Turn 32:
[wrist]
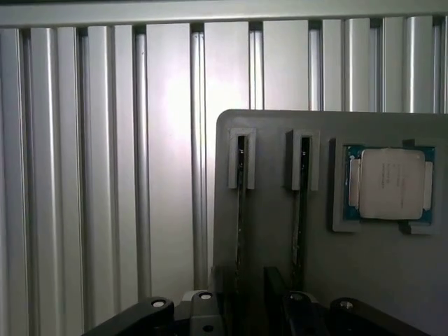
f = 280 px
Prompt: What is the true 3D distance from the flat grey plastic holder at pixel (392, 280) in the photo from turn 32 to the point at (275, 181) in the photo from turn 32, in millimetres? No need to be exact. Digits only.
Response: 100

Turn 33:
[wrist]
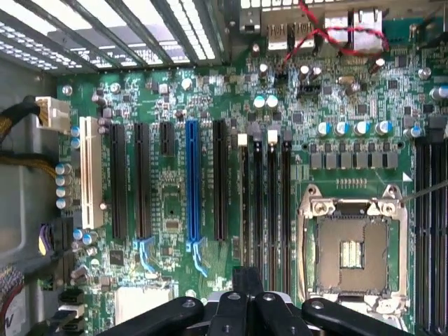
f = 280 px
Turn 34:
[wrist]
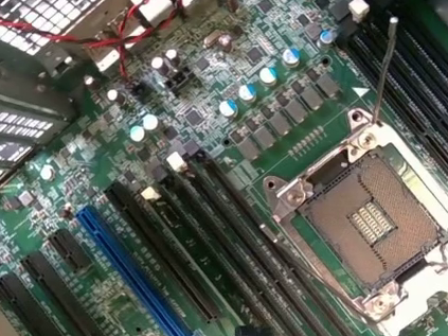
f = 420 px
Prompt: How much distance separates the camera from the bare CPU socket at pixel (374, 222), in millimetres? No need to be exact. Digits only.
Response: 216

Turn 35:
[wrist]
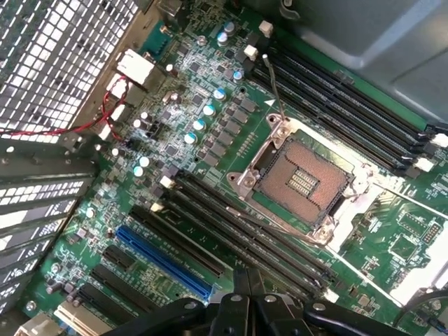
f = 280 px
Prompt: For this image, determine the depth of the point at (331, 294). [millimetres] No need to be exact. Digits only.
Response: 201

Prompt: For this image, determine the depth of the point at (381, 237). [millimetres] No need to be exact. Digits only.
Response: 213

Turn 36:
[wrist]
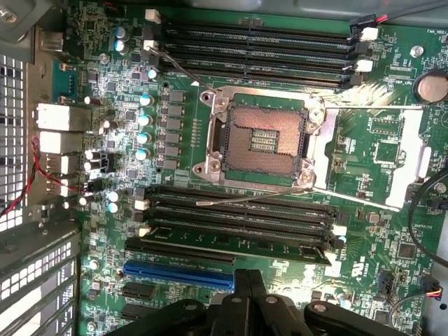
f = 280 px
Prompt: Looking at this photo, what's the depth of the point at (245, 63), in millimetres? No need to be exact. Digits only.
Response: 203

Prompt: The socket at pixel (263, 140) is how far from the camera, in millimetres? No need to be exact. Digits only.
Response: 211

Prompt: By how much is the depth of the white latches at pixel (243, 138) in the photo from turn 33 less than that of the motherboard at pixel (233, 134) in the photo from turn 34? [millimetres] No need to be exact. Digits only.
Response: 33

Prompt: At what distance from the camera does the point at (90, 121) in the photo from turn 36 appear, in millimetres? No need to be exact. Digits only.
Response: 221

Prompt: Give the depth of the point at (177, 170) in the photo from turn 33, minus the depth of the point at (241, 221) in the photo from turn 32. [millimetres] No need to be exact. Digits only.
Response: 47

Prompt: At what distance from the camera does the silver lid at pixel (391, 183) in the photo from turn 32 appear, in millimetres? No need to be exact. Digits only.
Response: 162

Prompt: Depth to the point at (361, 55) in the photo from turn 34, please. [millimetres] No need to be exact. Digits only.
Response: 214

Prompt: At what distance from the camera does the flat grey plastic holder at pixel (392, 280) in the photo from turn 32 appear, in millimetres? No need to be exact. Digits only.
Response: 177

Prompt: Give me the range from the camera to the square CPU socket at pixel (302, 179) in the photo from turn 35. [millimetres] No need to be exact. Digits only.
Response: 218

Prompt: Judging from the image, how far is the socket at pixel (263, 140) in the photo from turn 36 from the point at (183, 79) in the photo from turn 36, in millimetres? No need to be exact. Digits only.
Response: 77

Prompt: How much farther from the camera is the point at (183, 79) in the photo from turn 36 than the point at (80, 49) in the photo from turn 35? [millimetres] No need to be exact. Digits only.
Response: 46

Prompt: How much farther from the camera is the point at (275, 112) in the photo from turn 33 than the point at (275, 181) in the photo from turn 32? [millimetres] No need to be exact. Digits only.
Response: 30

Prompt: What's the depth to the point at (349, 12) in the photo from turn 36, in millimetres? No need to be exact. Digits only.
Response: 185

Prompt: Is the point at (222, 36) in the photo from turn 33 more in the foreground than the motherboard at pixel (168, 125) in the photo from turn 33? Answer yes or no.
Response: yes

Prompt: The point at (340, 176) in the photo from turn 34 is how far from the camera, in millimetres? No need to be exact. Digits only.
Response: 216

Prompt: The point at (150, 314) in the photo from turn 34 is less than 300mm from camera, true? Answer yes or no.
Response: yes

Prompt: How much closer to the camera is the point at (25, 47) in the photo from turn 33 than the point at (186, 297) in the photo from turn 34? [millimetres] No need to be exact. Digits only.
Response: 45

